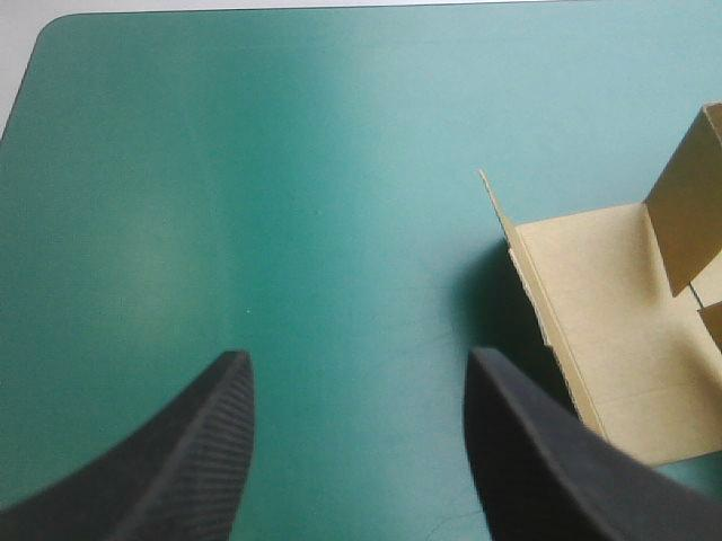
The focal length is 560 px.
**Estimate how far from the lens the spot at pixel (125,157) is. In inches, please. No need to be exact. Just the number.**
17

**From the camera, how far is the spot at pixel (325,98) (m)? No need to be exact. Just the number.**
0.48

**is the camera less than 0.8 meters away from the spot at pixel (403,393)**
yes

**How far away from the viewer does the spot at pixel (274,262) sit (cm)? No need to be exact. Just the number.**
40

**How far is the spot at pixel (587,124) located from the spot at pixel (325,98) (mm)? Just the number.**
220

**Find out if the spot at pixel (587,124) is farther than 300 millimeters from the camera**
yes

